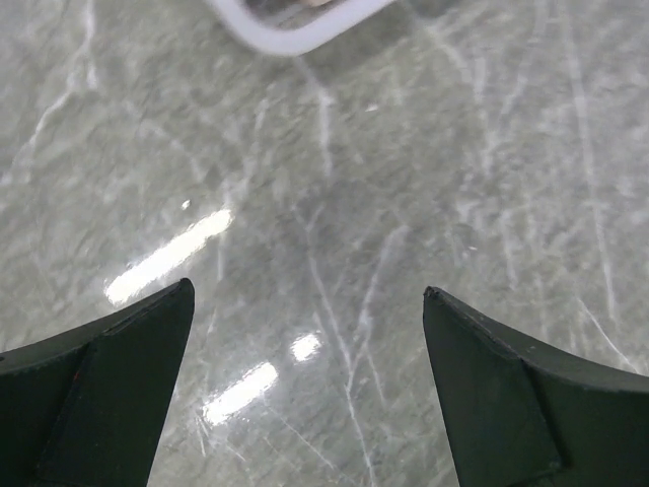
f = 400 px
### is point [120, 329] behind point [339, 323] depth-wise
Write 1 for yes and 0 for no.
0

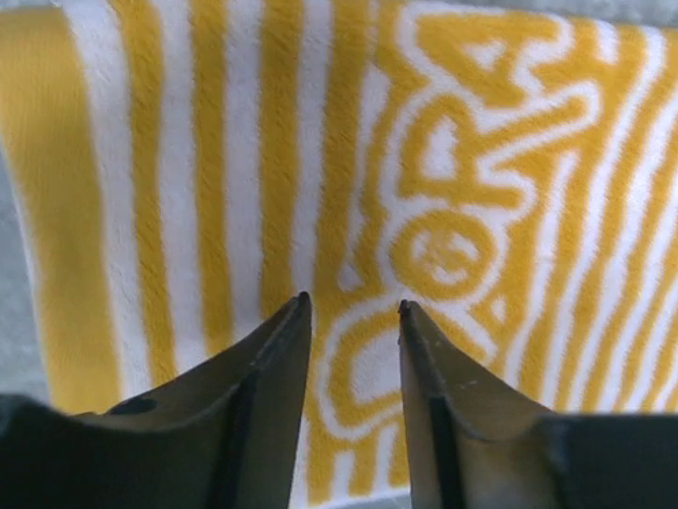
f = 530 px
### is point [225, 162] behind point [334, 468] depth-wise
Write 1 for yes and 0 for no.
0

